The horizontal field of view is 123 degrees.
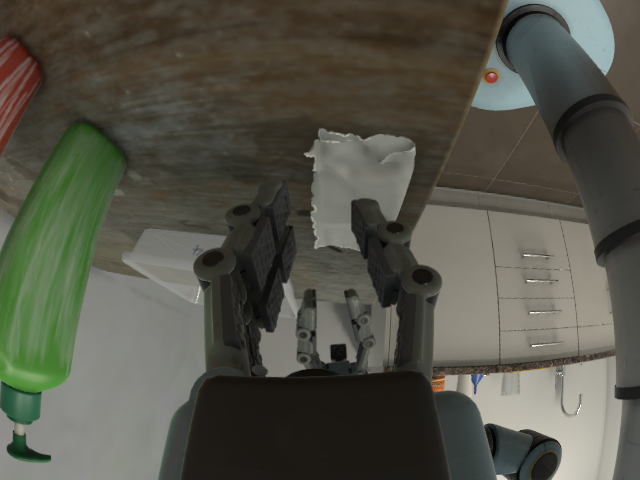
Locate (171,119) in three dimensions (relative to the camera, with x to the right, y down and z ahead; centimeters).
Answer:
(-9.5, -7.7, 16.4)

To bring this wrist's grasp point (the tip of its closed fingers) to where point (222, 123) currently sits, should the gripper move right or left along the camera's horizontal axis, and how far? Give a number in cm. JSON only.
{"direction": "left", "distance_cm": 6.1}

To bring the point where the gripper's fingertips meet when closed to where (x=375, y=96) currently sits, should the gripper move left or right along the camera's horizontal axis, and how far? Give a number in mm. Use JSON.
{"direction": "right", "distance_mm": 28}

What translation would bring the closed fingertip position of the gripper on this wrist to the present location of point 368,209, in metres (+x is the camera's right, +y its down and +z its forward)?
(0.022, -0.007, -0.010)

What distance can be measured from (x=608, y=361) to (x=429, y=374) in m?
2.642

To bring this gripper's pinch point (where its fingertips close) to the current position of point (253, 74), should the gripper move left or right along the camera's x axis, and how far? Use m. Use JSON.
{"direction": "left", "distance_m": 0.035}

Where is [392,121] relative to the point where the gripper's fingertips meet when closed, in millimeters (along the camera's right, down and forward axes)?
(40, -59, 9)

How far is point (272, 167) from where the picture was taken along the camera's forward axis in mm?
206

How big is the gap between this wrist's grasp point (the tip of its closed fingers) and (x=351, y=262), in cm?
22.7

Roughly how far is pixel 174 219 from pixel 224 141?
16.1 cm

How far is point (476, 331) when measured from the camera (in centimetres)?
106.4

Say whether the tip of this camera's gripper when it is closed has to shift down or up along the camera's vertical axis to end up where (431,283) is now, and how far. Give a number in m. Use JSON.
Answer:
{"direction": "down", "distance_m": 0.022}

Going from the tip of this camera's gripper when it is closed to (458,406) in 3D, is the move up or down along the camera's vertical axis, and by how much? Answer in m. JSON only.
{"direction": "down", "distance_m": 0.040}

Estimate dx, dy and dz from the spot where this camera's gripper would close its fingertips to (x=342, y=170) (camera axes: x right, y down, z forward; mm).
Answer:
(14, -39, 47)

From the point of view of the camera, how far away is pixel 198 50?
0.387 ft

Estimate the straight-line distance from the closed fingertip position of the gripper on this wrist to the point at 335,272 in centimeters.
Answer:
27.0

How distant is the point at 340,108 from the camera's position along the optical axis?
0.150 m

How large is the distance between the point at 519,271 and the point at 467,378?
0.539 meters

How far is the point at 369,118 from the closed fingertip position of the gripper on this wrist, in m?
0.067

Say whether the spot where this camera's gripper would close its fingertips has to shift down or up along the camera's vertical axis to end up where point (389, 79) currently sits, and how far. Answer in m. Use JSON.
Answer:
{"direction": "up", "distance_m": 0.071}
